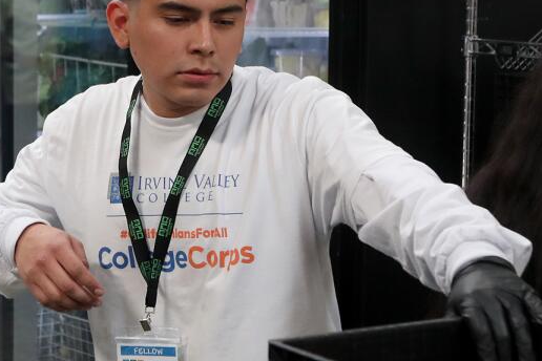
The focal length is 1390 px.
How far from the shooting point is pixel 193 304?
7.52ft

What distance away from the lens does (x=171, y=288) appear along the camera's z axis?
2.30m

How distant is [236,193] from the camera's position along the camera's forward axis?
90.9 inches

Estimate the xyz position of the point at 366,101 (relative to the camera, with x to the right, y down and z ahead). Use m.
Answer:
(0.21, -0.18, 3.11)

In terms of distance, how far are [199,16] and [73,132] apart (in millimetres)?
354

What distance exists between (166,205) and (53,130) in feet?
1.04

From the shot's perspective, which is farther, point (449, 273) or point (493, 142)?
point (493, 142)

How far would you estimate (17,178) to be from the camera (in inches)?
97.7

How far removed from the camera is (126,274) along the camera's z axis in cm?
233

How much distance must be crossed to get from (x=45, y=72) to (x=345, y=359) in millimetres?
3069

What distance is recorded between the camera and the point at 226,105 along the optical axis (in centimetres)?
236

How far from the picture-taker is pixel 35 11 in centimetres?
426

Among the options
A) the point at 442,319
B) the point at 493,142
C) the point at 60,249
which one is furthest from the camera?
the point at 493,142

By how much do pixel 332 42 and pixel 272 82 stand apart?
0.78 metres

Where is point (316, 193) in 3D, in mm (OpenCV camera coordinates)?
(75, 22, 2279)

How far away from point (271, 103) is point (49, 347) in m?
2.13

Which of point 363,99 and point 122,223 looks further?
point 363,99

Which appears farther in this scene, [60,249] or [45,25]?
[45,25]

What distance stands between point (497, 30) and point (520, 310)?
198cm

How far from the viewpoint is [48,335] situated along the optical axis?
4.27m

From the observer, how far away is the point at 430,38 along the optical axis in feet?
10.6

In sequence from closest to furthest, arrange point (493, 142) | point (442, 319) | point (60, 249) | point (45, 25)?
point (442, 319)
point (60, 249)
point (493, 142)
point (45, 25)

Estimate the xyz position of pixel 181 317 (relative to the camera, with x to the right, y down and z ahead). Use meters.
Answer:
(-0.15, 0.23, 2.30)
